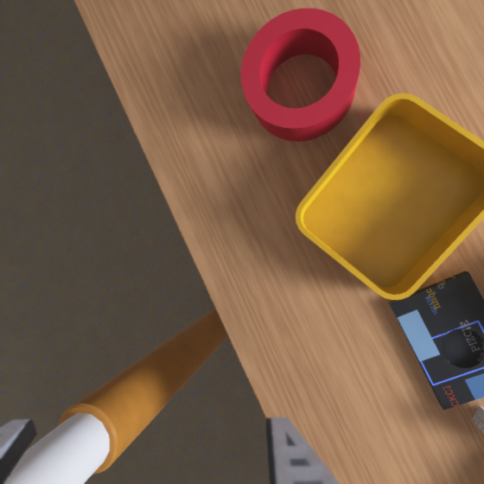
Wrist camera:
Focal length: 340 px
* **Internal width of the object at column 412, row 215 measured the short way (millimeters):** 123
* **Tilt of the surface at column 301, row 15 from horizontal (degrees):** 0
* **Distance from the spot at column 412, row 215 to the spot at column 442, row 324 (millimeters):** 113
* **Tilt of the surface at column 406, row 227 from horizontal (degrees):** 0
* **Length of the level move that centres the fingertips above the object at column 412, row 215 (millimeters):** 140
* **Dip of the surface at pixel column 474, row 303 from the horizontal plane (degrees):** 0
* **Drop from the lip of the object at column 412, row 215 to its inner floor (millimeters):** 42
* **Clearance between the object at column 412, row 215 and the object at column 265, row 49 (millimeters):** 26
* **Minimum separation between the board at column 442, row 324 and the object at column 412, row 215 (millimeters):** 9
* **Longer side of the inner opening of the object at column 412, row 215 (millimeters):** 149
